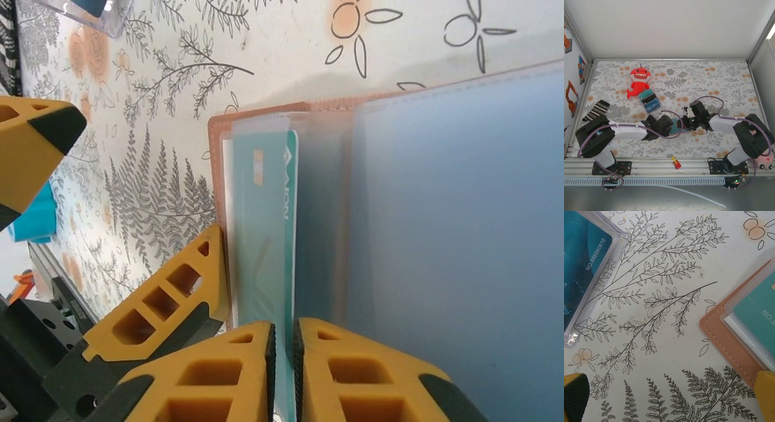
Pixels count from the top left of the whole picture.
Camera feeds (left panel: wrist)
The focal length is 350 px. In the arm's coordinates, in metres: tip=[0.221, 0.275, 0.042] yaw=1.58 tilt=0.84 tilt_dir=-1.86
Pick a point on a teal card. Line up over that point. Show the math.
Teal card: pixel (264, 228)
Going straight down, the gripper lands at: (345, 303)
Error right in the image ~ -0.023 m
Error up in the image ~ 0.023 m
Image right, in the arm's axes = (cos(yaw), sin(yaw)) = (cos(1.58), sin(1.58)) = (-0.009, 1.000)
Image up, in the arm's axes = (-sin(yaw), cos(yaw)) = (-1.000, -0.009)
Move = error right * image right + error up * image up = -0.023 * (-0.009, 1.000) + 0.023 * (-1.000, -0.009) = (-0.023, -0.023) m
Target = tip + move = (0.221, 0.275) + (-0.023, -0.023) = (0.198, 0.252) m
Distance to move = sqrt((-0.023)**2 + (-0.023)**2) = 0.033 m
Lined up to begin with (within 0.02 m)? 0.033 >= 0.02, so no
